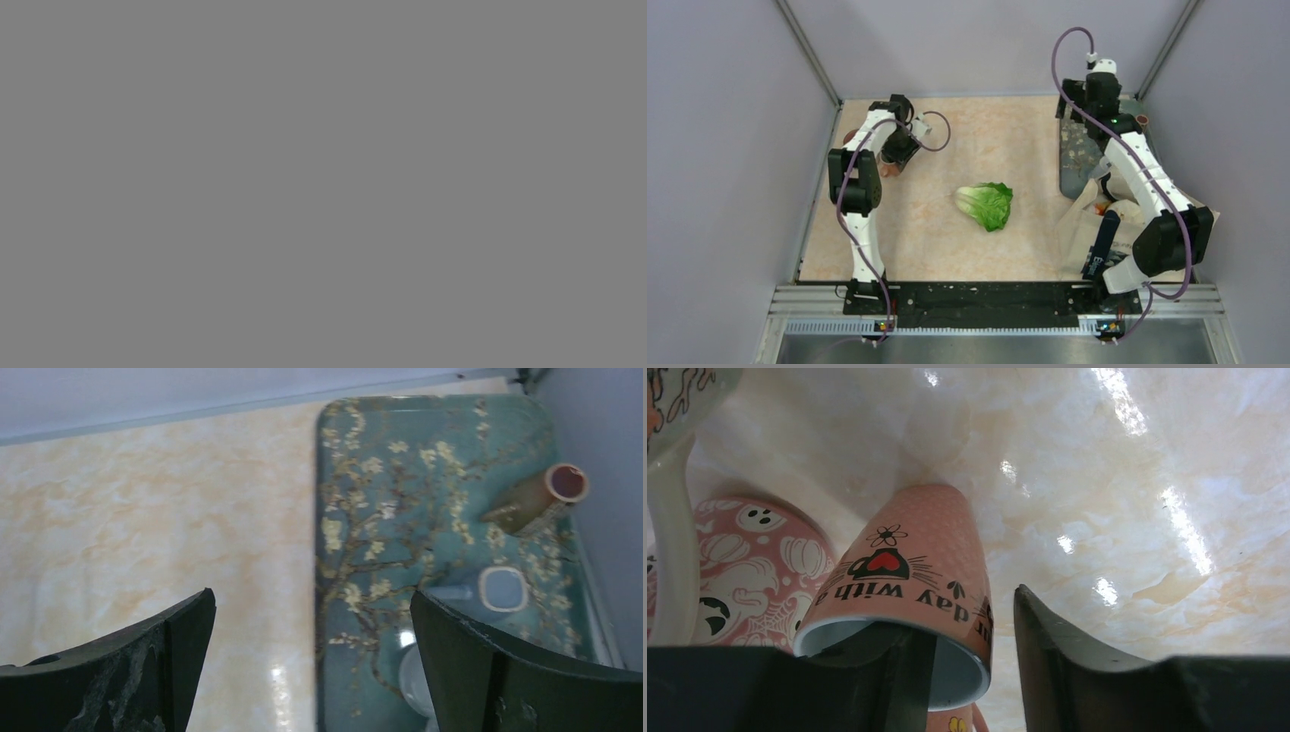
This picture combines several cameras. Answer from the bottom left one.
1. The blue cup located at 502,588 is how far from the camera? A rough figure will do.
Around 30 centimeters
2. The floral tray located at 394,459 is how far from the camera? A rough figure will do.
Around 43 centimeters
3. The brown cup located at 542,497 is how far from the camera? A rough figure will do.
Around 33 centimeters
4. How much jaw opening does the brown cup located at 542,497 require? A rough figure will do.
Around 5 centimeters
